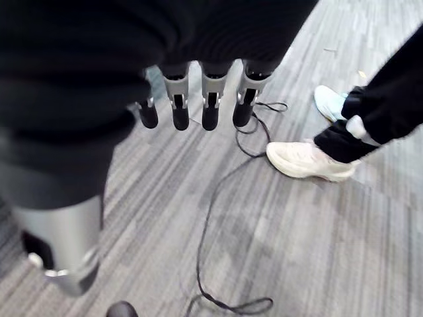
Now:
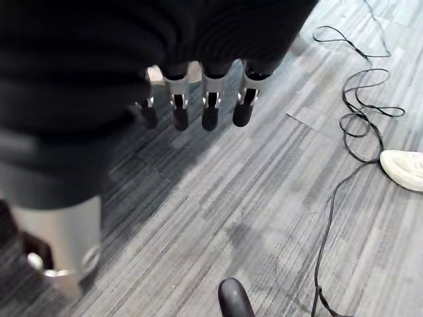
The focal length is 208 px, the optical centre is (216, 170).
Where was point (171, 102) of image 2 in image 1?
on the gripper
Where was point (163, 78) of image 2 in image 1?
on the gripper
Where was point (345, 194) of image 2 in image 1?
on the gripper
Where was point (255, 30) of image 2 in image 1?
on the gripper
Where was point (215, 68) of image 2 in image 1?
on the gripper
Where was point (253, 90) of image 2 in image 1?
on the gripper
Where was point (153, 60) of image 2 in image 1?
on the gripper
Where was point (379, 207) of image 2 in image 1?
on the gripper
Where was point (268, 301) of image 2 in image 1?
out of view
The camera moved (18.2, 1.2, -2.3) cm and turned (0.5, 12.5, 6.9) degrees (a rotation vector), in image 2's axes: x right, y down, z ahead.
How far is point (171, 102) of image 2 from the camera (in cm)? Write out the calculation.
In image 1: it moves with the camera, so can't triangulate
Depth ≈ 14.3 cm
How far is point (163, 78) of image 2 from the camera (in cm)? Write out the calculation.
In image 1: it moves with the camera, so can't triangulate
Depth ≈ 12.0 cm
